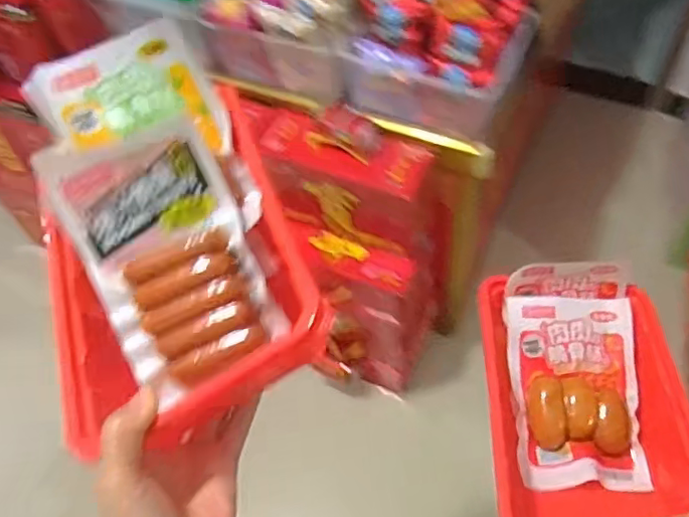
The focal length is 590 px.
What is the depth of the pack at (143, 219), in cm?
35.7
